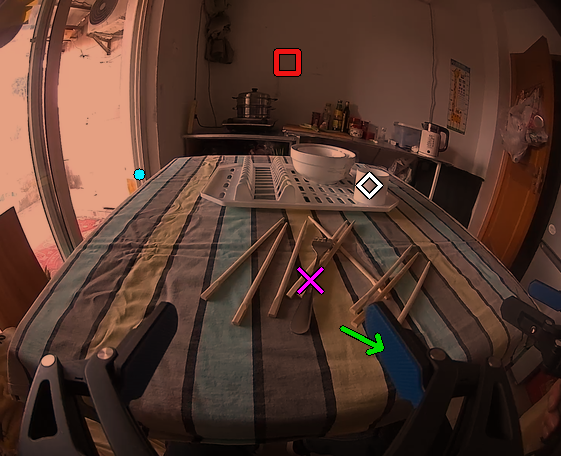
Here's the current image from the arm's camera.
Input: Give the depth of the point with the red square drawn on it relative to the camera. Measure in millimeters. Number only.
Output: 1504
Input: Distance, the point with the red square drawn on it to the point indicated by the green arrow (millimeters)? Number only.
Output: 1951
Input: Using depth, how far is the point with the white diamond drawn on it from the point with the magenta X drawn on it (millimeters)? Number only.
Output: 258
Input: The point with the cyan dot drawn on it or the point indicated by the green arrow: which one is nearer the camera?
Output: point indicated by the green arrow
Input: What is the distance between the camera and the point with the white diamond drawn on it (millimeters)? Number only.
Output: 418
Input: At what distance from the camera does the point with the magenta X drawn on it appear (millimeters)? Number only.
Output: 245
